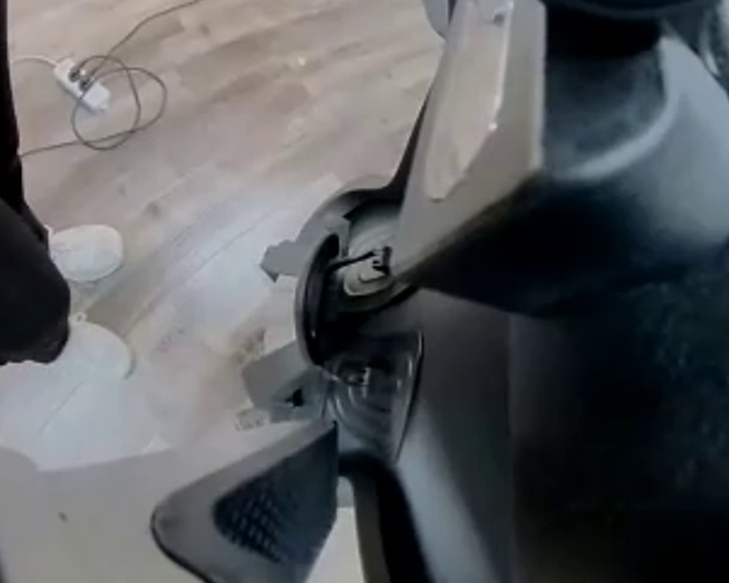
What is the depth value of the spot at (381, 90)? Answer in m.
1.150

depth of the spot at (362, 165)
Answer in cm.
109.7

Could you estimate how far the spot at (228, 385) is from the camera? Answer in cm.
90.3

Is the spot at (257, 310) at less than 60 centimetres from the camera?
no

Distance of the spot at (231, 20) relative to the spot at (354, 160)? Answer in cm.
58.4

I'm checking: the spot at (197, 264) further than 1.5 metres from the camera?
no

